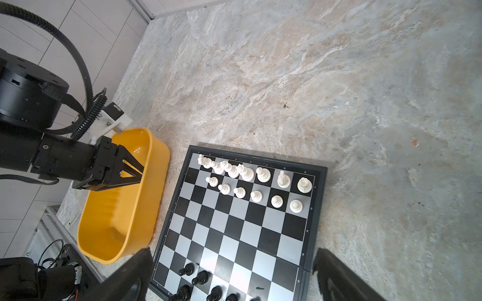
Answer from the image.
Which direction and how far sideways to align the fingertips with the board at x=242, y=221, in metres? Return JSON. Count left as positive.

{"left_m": -0.018}

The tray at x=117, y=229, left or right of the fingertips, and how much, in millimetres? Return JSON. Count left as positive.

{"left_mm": 260}

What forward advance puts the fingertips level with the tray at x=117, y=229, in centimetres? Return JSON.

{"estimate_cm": 22.4}

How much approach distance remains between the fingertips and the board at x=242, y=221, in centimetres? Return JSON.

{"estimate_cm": 13.0}

